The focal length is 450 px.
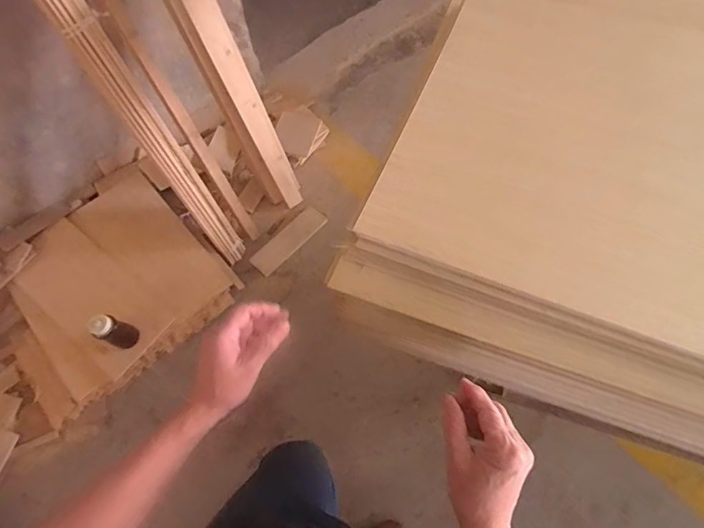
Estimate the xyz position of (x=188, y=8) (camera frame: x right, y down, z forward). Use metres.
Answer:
(-0.505, -0.788, 1.382)

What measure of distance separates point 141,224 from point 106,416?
2.360 ft

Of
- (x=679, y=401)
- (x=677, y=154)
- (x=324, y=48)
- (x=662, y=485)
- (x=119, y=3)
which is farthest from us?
(x=324, y=48)

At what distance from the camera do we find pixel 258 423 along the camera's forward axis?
4.826ft

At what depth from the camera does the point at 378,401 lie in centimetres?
143.4

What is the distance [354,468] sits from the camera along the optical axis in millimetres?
1366

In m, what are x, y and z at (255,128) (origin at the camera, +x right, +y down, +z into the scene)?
(-0.351, -0.495, 1.634)

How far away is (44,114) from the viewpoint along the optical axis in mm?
1559

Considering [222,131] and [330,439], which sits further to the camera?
[222,131]

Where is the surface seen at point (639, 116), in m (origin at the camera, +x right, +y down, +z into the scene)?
(0.392, -0.202, 0.610)

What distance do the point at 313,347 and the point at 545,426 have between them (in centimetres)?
76.4

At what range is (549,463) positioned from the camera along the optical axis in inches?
50.06

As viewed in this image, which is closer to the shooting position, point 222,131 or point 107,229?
point 107,229

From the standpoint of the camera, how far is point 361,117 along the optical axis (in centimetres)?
197.9

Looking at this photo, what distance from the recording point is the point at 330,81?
2.117 m

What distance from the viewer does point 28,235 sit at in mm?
1672

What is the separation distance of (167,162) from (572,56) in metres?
1.254

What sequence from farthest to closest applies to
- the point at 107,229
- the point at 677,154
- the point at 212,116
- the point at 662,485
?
the point at 212,116, the point at 107,229, the point at 662,485, the point at 677,154

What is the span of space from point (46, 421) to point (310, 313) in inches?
36.84

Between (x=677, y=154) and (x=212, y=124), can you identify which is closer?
(x=677, y=154)

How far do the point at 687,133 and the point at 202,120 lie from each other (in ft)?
6.011

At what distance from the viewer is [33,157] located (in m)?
1.628

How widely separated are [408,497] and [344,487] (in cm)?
19.3
